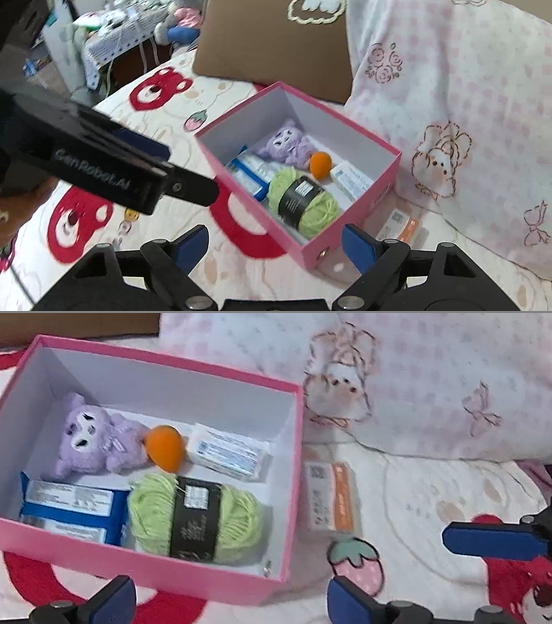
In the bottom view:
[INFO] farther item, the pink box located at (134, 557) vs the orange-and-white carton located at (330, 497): The orange-and-white carton.
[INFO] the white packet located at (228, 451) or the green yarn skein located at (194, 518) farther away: The white packet.
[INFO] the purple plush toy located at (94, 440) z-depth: 417 mm.
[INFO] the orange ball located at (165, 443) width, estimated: 51 mm.
